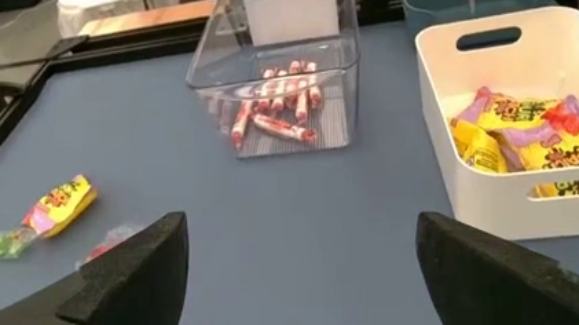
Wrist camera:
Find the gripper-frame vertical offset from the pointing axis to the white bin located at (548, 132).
4.0 cm down
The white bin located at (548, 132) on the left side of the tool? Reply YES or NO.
NO
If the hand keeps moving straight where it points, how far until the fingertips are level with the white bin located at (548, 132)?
roughly 23.5 cm
